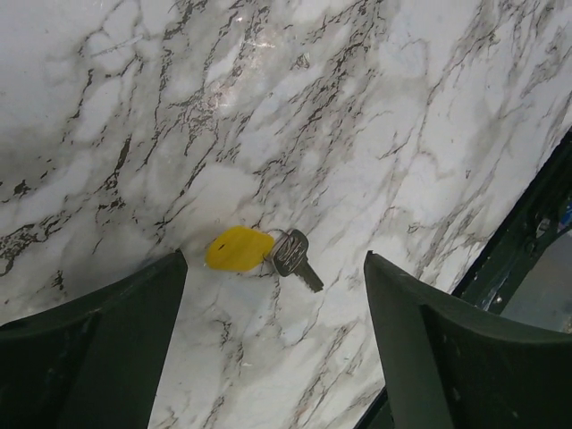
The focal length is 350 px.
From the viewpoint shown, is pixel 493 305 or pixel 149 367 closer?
pixel 149 367

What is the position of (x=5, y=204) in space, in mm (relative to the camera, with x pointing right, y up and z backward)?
(-90, 5, -111)

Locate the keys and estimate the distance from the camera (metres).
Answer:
(293, 256), 0.192 metres

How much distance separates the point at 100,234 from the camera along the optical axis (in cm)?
13.1

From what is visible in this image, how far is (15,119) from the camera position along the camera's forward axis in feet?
0.344

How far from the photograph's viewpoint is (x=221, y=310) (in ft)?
0.581

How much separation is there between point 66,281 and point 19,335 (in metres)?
0.072

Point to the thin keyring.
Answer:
(273, 239)

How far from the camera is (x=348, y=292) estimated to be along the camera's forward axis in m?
0.236

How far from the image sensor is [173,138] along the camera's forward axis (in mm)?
134

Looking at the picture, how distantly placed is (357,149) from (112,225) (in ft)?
0.422

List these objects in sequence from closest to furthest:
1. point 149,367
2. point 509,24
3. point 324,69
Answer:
point 149,367, point 324,69, point 509,24

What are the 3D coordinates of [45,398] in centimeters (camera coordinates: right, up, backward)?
(-4.6, -3.4, -6.6)

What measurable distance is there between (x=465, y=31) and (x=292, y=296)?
7.61 inches

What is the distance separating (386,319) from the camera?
0.119m

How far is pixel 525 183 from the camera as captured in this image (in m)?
0.350

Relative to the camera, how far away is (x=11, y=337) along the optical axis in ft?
0.205

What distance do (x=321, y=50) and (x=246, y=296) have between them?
0.126 metres

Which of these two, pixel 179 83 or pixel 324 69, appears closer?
pixel 179 83
